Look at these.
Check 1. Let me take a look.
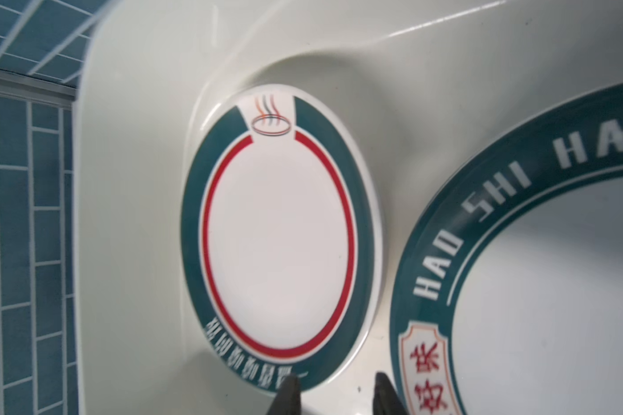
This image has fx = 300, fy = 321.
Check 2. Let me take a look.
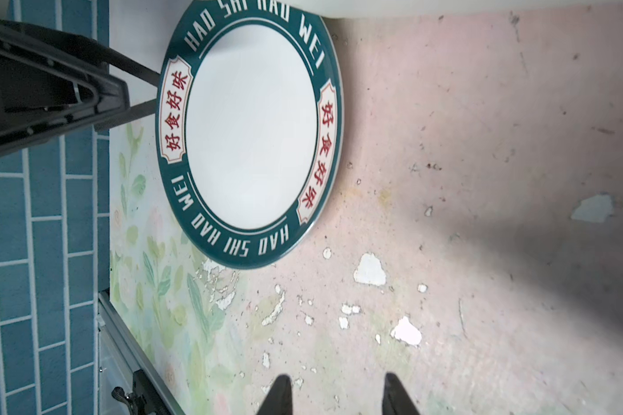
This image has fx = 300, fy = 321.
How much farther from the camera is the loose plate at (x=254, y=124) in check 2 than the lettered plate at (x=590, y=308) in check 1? 9.4 centimetres
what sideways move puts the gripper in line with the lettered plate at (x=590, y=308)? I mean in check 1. Right by 10.0 centimetres
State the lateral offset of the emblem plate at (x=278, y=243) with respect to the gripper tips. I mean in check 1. Left by 3.1 centimetres
